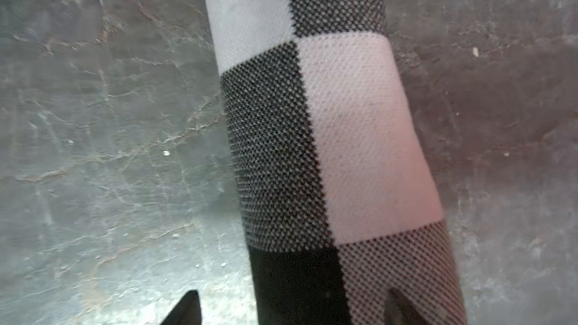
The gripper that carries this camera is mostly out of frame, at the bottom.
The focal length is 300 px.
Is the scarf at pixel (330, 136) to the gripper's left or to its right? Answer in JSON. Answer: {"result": "right"}
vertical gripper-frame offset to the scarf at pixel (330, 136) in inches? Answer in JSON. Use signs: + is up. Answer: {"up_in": 1.5}
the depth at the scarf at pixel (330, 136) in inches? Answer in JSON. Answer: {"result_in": 4.6}
